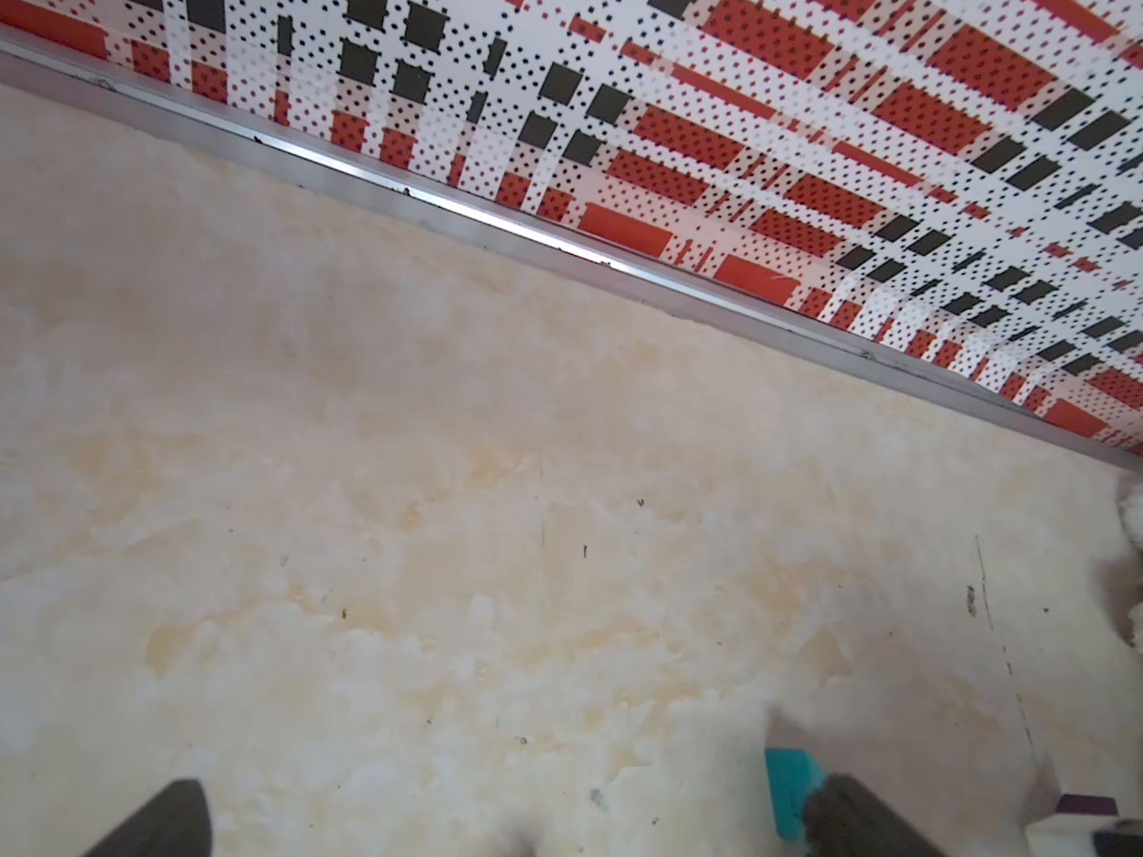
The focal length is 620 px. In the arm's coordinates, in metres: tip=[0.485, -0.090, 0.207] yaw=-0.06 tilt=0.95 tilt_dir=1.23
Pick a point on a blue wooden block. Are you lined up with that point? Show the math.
Blue wooden block: pixel (795, 777)
Spot straight below the gripper: (346, 785)
Offset right in the image ≈ 0.219 m
Offset up in the image ≈ 0.001 m
Image right, in the arm's axes = (cos(yaw), sin(yaw)) = (cos(-0.06), sin(-0.06)) = (0.998, -0.060)
Image up, in the arm's axes = (-sin(yaw), cos(yaw)) = (0.060, 0.998)
Move = offset right · image right + offset up · image up = 0.219 · (0.998, -0.060) + 0.001 · (0.060, 0.998) = (0.219, -0.012) m
New position = tip + move = (0.485, -0.090) + (0.219, -0.012) = (0.704, -0.102) m
Length of the move = √(0.219² + (-0.012)²) = 0.219 m
Lined up (within 0.02 m)? 0.219 ≥ 0.02, so no
